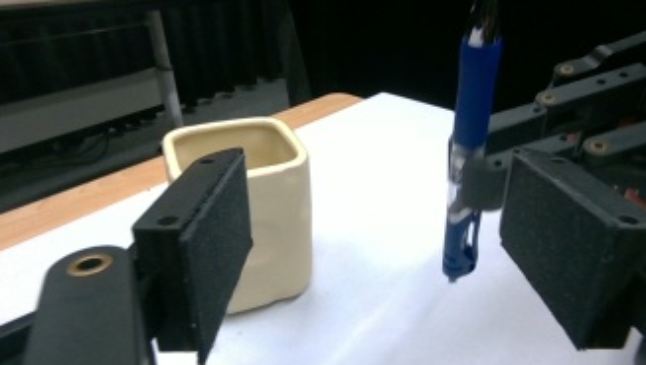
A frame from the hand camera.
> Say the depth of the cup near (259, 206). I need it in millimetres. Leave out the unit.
249
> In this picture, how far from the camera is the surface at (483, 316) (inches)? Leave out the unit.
11
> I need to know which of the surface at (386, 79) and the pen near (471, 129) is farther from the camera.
surface at (386, 79)
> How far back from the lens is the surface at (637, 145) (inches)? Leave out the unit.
6
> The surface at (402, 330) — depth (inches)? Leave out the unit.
11
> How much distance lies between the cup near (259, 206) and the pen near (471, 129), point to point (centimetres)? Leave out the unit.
14
